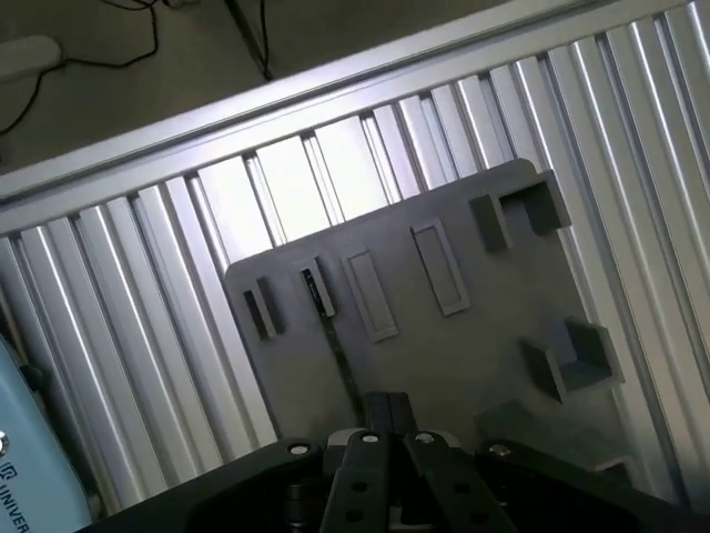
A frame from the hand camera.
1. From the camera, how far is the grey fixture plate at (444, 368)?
Measured from the camera, the grey fixture plate at (444, 368) is 27.7 cm away.
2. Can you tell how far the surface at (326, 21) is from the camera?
From the look of it, the surface at (326, 21) is 110.3 cm from the camera.
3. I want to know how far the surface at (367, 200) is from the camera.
Relative to the camera, the surface at (367, 200) sits at a depth of 28.1 cm.
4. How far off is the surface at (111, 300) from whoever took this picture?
The picture puts the surface at (111, 300) at a depth of 28.4 cm.
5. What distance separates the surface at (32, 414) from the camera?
The camera is separated from the surface at (32, 414) by 24.6 cm.
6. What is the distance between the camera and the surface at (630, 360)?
From the look of it, the surface at (630, 360) is 28.6 cm from the camera.
